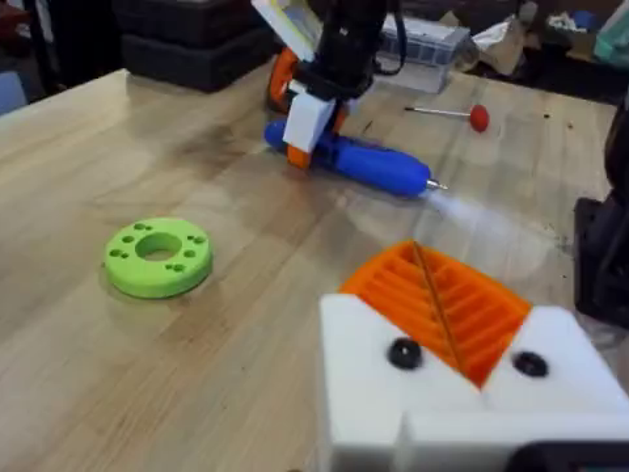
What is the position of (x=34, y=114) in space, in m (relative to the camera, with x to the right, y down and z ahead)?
(-0.371, -0.161, 0.623)

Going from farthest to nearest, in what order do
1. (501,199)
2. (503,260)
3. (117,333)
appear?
(501,199), (503,260), (117,333)

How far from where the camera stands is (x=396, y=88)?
82.1 centimetres

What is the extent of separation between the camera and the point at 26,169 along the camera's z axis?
0.513 m

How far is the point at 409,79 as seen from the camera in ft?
2.682

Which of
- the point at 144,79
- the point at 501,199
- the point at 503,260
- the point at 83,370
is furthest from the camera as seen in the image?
the point at 144,79

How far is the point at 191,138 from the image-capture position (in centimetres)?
60.9

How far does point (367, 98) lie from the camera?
77.1 cm

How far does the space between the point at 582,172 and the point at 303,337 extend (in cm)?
47.5

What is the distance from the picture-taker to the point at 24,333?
13.44 inches

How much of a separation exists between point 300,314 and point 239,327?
5.1cm

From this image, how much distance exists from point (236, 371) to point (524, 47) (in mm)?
1488

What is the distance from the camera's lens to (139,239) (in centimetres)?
40.8

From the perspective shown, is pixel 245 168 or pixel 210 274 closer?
pixel 210 274

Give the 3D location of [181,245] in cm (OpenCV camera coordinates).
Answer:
(-11.6, 0.9, 41.1)

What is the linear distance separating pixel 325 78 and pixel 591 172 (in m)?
0.387

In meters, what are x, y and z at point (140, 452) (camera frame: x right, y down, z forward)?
(-0.104, 0.130, 0.282)

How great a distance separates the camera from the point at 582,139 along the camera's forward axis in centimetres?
71.6

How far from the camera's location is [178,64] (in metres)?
0.716

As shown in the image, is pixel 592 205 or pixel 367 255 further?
pixel 592 205

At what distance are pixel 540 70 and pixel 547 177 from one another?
92.4 centimetres

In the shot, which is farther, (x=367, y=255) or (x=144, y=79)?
(x=144, y=79)

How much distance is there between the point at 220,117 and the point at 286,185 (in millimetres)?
195
